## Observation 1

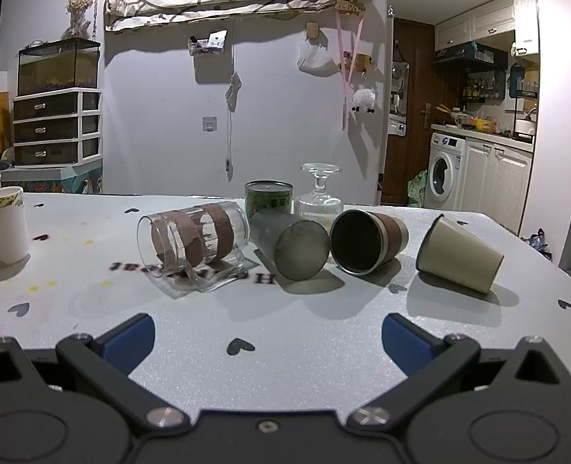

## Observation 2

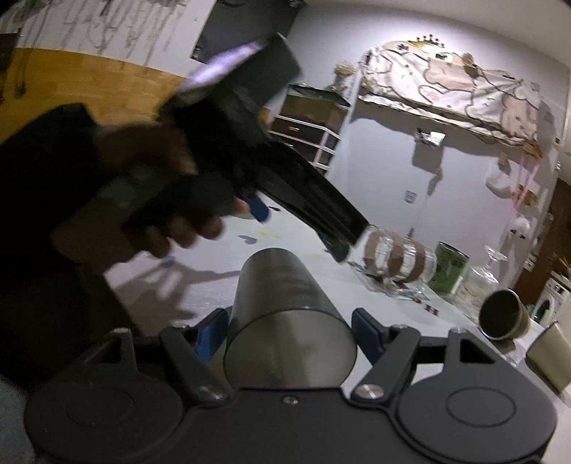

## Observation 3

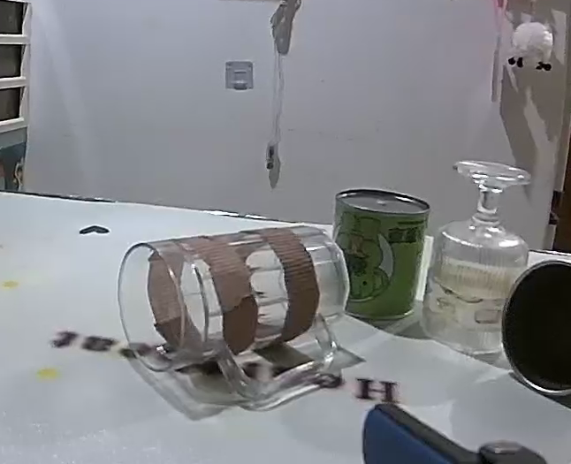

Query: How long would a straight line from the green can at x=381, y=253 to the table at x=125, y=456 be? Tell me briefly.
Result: It's about 24.3 cm.
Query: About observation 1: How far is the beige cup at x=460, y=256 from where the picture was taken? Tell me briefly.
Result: I'd say 38.6 cm.
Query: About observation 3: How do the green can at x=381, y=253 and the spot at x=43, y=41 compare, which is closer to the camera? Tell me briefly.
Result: The green can at x=381, y=253.
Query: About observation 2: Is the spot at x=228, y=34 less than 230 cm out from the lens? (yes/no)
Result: Yes.
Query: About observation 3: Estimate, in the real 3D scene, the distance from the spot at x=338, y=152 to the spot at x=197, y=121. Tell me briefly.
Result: I get 28.8 cm.
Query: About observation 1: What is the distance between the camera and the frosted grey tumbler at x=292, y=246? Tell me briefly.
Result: It's roughly 39.8 cm from the lens.
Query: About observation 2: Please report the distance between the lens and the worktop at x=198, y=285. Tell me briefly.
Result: Somewhere near 23.5 cm.
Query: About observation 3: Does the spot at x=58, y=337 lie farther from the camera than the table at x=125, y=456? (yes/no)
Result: Yes.
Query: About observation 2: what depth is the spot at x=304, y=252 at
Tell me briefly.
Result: The camera is 41.0 cm from the spot at x=304, y=252.
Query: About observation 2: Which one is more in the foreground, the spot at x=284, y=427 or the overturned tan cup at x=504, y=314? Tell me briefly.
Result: The spot at x=284, y=427 is nearer the lens.
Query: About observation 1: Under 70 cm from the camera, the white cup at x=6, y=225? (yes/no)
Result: Yes.
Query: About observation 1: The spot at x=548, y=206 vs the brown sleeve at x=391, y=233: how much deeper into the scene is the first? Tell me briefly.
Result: My estimate is 105.7 cm.
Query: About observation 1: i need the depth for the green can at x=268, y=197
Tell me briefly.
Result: About 49.3 cm from the camera.
